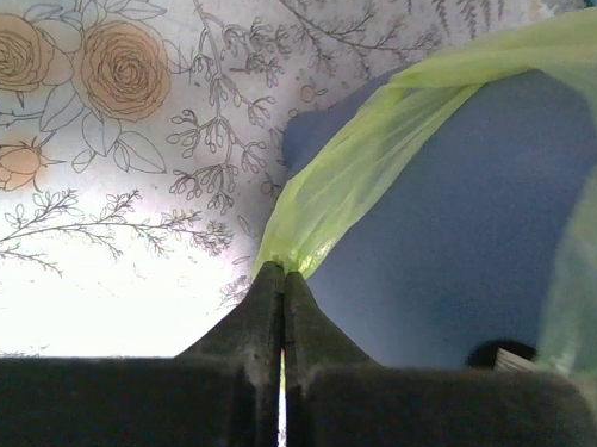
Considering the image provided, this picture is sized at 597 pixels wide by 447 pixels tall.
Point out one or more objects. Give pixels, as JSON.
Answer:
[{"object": "trash bag", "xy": [336, 191]}]

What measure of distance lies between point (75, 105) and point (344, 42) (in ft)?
0.487

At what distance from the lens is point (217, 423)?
0.124 feet

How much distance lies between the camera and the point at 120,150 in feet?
0.641

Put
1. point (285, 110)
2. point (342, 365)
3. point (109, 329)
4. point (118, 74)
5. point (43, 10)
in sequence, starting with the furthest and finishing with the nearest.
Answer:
point (285, 110)
point (109, 329)
point (118, 74)
point (43, 10)
point (342, 365)

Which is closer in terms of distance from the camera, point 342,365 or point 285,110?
point 342,365

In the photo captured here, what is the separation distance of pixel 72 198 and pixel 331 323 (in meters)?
0.136

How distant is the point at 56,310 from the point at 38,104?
8.5cm

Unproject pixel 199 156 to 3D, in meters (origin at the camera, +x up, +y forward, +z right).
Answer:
(0.032, 0.219, -0.047)

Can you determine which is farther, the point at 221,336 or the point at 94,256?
the point at 94,256

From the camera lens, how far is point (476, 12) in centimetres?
33.0

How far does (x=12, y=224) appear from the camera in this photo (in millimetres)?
175

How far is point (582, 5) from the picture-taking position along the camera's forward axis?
1.395ft

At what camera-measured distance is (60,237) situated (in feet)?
0.616

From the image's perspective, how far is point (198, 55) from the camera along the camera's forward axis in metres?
0.207

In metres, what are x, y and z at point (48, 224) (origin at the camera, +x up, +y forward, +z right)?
(0.000, 0.184, -0.101)

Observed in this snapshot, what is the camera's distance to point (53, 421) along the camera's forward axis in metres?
0.032

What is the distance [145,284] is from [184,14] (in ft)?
0.401
